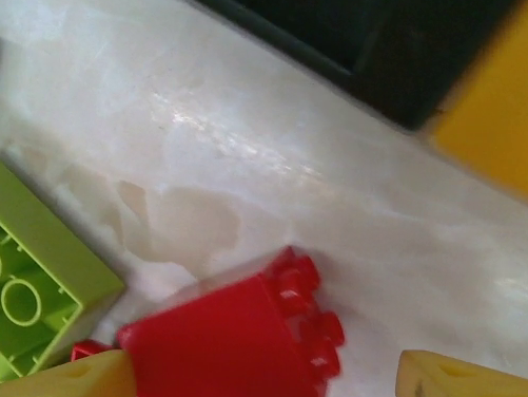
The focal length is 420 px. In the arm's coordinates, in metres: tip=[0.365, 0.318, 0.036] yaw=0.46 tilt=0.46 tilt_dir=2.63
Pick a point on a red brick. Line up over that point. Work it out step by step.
Red brick: at (227, 356)
Spot straight below the gripper: (266, 371)
Gap right in the picture ~ -0.008 m
Gap up in the picture ~ 0.004 m
Picture right, in the arm's axes = (cos(yaw), sin(yaw)) = (cos(0.46), sin(0.46)) = (0.896, 0.444)
Picture up, in the arm's axes = (-sin(yaw), cos(yaw)) = (-0.444, 0.896)
Move = gap right * picture right + gap up * picture up = -0.008 * (0.896, 0.444) + 0.004 * (-0.444, 0.896) = (-0.009, 0.000) m
New position = tip + move = (0.365, 0.318) + (-0.009, 0.000) = (0.356, 0.318) m
Distance to move = sqrt((-0.009)**2 + 0.000**2) = 0.009 m
Lined up already (within 0.02 m)? 0.009 < 0.02, so yes
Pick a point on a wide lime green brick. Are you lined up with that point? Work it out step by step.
Wide lime green brick: at (5, 263)
Spot straight below the gripper: (266, 371)
Gap right in the picture ~ -0.075 m
Gap up in the picture ~ 0.020 m
Picture right, in the arm's axes = (cos(yaw), sin(yaw)) = (cos(0.46), sin(0.46)) = (0.896, 0.444)
Picture up, in the arm's axes = (-sin(yaw), cos(yaw)) = (-0.444, 0.896)
Move = gap right * picture right + gap up * picture up = -0.075 * (0.896, 0.444) + 0.020 * (-0.444, 0.896) = (-0.076, -0.015) m
New position = tip + move = (0.365, 0.318) + (-0.076, -0.015) = (0.289, 0.303) m
Distance to move = sqrt((-0.076)**2 + (-0.015)**2) = 0.077 m
Lined up (within 0.02 m)? 0.077 >= 0.02, so no
